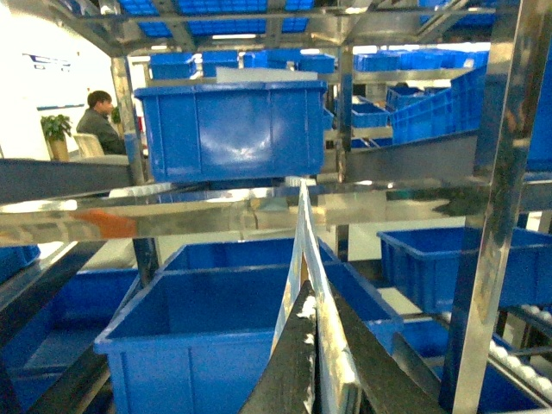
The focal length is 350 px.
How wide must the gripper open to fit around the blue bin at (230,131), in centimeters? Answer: 16.9
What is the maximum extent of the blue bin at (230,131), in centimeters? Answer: 32.2
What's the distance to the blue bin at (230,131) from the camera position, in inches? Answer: 25.2
